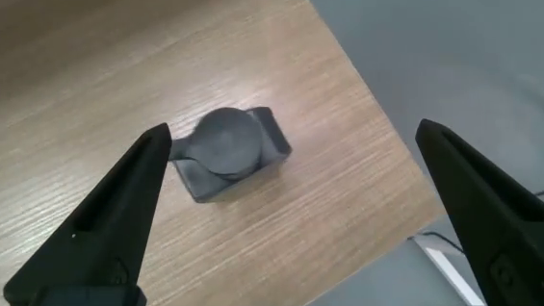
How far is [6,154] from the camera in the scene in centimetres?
26.3

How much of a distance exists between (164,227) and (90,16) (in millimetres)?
210

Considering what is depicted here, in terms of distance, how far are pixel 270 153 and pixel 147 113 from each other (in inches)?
6.45

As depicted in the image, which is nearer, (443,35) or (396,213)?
(396,213)

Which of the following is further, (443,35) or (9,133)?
(443,35)

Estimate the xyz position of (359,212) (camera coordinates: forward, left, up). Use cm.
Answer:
(28.4, -7.9, -5.3)

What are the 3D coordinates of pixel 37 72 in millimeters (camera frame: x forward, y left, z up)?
(277, 213, 73)

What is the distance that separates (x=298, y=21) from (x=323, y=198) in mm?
172

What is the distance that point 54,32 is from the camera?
0.284 metres

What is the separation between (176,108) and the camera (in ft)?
0.929

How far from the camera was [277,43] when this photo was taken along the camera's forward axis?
0.299m

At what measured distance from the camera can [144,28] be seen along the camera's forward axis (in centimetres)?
29.1

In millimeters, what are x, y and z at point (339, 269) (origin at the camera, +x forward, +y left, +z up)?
(275, -59, -102)

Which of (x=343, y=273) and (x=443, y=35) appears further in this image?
(x=443, y=35)

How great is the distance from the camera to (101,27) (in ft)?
0.946

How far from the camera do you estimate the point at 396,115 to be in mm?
1060

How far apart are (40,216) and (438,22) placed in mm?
1281

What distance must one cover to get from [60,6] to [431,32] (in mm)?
1166

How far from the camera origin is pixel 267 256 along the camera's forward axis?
27.2 centimetres

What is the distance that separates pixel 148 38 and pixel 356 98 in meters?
0.204

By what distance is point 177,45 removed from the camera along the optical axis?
0.956 ft
